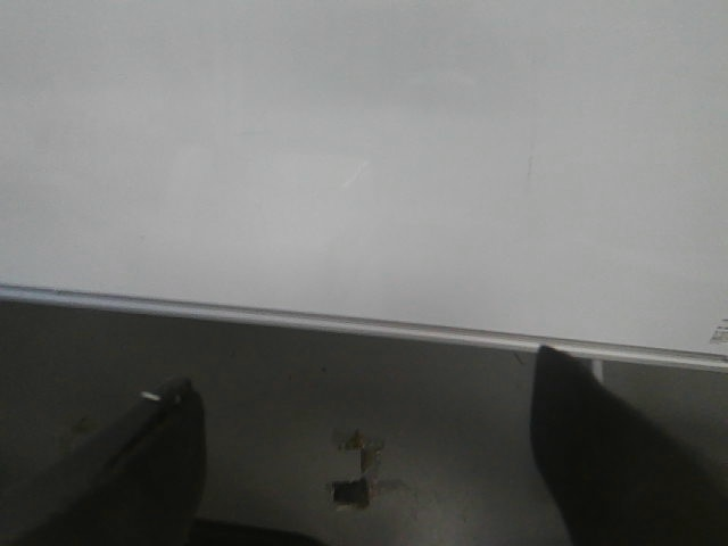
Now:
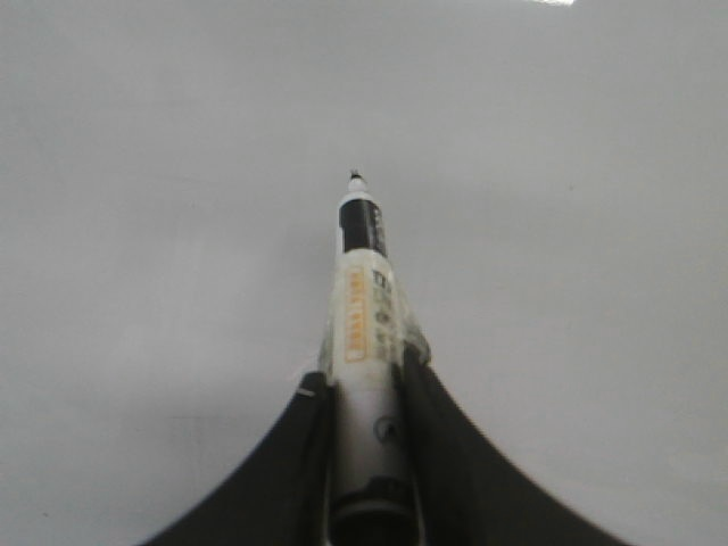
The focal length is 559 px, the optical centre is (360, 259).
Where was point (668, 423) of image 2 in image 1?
[725, 97]
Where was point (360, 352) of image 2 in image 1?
out of view
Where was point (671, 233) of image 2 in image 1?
out of view
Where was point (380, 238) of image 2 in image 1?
out of view
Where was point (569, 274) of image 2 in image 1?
out of view
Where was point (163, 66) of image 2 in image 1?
out of view
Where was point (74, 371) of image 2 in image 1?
[146, 87]
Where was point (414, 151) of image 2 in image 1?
out of view
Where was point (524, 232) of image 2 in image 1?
out of view
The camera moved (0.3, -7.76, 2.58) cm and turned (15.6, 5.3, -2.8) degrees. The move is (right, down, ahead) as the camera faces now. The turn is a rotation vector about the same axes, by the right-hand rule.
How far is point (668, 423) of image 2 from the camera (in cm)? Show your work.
Same point in image 1: (725, 97)
Lens distortion: small
Without the rotation = (725, 97) rotated by (-15.6, -5.3, 2.8) degrees = (647, 273)
Parallax in y = 273 - 423 = -150 px
Pixels from centre = 273 - 259 = 14 px
Depth = (focal length * move down - pixels from centre * move ahead) / parallax = (559 * (-7.76) - 14 * 2.58) / (-150) = (-4337.84 - 36.12) / (-150) = -4373.96 / (-150) = 29.2 cm
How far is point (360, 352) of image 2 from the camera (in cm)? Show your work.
Same point in image 1: out of view, so can't triangulate
Depth by eye ≈ 11.8 cm
